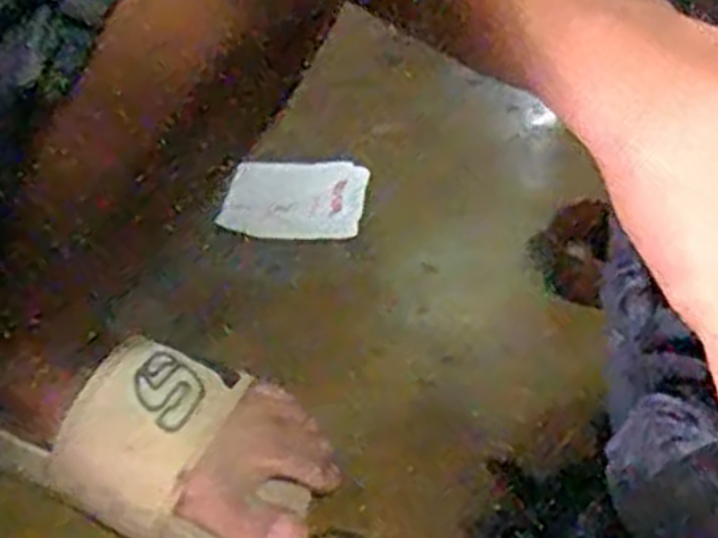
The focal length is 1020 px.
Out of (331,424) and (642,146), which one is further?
(331,424)

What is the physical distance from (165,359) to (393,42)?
53.2 centimetres

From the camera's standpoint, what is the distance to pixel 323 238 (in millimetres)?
782

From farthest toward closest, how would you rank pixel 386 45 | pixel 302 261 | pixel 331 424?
pixel 386 45
pixel 302 261
pixel 331 424

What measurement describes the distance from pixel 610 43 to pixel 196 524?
353 millimetres

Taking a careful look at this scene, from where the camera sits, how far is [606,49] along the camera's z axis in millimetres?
303

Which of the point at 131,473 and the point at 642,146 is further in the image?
the point at 131,473

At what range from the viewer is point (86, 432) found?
557mm

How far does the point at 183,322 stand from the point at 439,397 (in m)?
0.188

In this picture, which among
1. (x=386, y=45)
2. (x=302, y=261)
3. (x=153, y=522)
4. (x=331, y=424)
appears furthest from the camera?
(x=386, y=45)

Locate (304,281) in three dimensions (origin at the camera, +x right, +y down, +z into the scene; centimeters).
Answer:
(-4.1, 0.9, 75.5)

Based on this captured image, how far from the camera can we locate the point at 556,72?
1.020 feet

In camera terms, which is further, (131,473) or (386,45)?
(386,45)

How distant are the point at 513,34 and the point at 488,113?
671 millimetres

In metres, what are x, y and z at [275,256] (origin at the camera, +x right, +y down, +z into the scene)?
(-0.063, -0.010, 0.774)

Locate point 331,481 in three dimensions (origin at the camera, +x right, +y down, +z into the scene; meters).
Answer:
(-0.016, 0.119, 0.573)

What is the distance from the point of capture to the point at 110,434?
1.803ft

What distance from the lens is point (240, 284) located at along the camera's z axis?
75.1 cm

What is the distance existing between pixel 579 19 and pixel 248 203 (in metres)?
0.517

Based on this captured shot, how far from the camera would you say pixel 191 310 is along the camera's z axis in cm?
72.6

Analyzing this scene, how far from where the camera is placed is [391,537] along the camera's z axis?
56.6cm

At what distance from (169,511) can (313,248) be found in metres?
0.279

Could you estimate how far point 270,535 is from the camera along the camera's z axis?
53.6 cm
